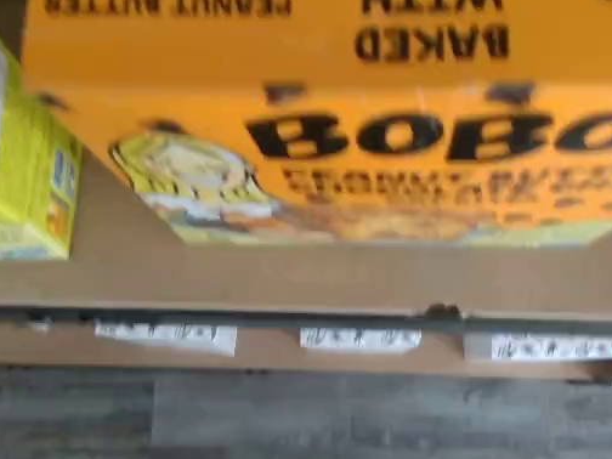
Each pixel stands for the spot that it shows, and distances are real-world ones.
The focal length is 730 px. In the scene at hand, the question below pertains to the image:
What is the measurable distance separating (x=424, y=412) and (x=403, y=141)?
843 millimetres

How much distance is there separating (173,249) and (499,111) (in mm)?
165

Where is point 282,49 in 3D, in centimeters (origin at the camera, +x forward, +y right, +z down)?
(13.7, -0.4, -3.4)

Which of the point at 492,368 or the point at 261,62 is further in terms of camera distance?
the point at 492,368

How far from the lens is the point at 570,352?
72.2 cm

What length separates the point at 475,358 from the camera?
0.828 m

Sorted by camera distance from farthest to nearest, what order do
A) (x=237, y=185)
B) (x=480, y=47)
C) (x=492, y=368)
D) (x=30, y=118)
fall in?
(x=492, y=368) > (x=30, y=118) > (x=237, y=185) > (x=480, y=47)

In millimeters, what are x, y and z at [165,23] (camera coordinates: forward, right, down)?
(139, -26, -38)

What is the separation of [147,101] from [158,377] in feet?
2.894

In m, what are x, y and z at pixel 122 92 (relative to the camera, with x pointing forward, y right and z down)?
(0.139, -0.034, -0.026)

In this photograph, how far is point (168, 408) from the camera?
0.969 metres

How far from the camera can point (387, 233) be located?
24.7 centimetres

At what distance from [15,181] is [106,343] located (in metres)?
0.719

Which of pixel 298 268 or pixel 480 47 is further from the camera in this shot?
pixel 298 268

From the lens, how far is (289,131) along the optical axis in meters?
0.155

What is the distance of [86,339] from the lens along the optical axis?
0.917 metres

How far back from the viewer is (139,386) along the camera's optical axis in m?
0.977

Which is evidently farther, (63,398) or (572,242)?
(63,398)

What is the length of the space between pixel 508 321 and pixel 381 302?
5.0 centimetres

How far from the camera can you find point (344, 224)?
0.232 metres

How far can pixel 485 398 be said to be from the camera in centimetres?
95.0

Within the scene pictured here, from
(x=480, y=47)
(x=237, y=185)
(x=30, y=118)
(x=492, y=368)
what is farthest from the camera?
(x=492, y=368)

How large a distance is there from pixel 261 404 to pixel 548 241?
758 mm
